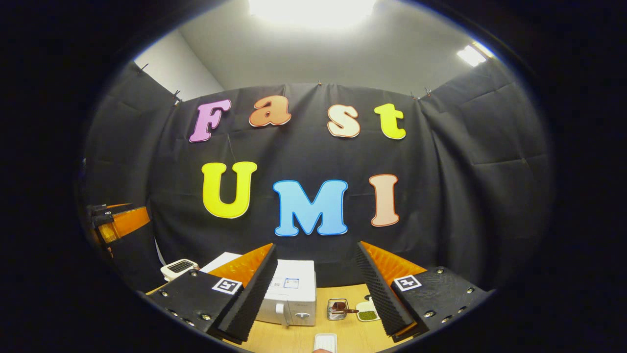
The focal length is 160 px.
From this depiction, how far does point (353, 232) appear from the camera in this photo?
0.731m

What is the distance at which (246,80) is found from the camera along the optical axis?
1647mm

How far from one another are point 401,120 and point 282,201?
0.912m

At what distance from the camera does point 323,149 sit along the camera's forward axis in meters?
0.766

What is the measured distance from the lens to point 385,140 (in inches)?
32.00

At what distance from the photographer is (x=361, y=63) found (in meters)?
1.330

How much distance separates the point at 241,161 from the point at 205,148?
0.245 m

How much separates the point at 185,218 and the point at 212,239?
21.3cm

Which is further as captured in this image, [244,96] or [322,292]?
[244,96]

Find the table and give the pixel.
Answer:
(294, 338)

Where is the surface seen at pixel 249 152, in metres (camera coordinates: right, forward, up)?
(-0.320, 0.713, 0.153)

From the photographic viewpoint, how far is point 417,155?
0.800 metres

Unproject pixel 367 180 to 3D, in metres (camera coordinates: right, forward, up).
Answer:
(0.274, 0.775, -0.002)

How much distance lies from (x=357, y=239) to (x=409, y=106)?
104.9 centimetres

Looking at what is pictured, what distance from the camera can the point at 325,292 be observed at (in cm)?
59.7

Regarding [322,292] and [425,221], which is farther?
[425,221]

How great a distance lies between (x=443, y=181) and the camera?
675 millimetres

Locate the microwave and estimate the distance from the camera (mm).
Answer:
(289,294), 337 mm

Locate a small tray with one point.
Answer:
(326, 341)

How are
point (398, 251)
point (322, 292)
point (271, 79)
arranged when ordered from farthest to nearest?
point (271, 79)
point (398, 251)
point (322, 292)
